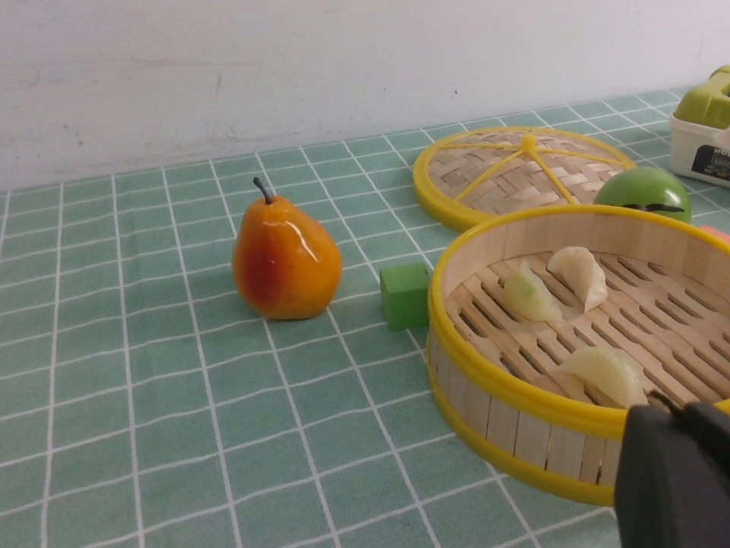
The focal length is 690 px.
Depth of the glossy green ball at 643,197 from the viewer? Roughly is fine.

0.52 meters

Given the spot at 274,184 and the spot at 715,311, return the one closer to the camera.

the spot at 715,311

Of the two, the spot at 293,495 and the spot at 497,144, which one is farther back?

the spot at 497,144

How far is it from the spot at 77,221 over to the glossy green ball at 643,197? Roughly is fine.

0.49 meters

